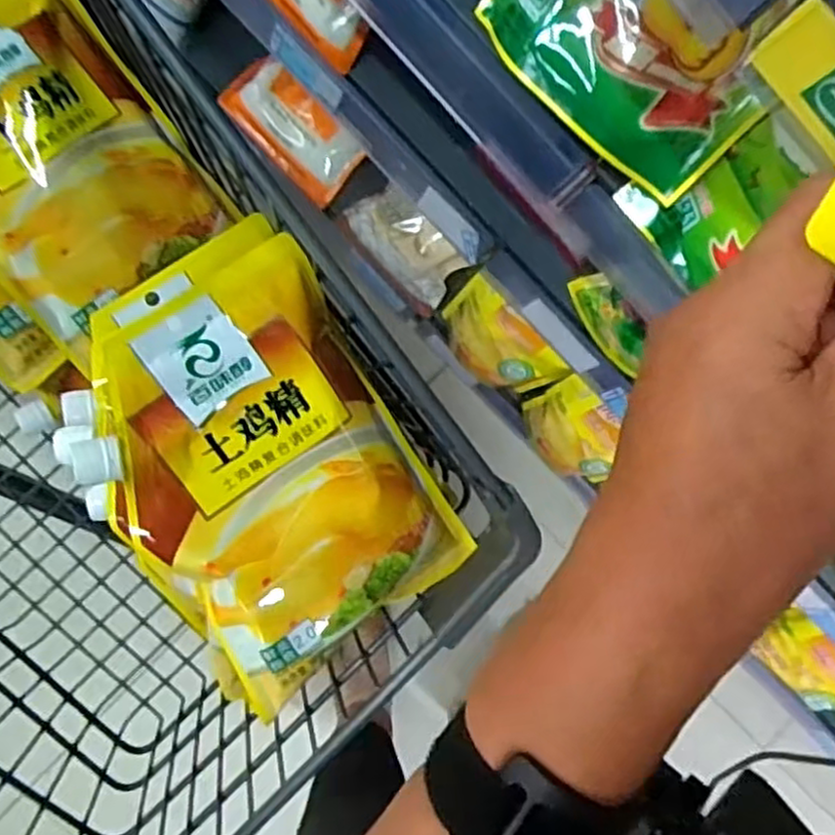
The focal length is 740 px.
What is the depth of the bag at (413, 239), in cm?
86.8
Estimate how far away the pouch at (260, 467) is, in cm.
39.0
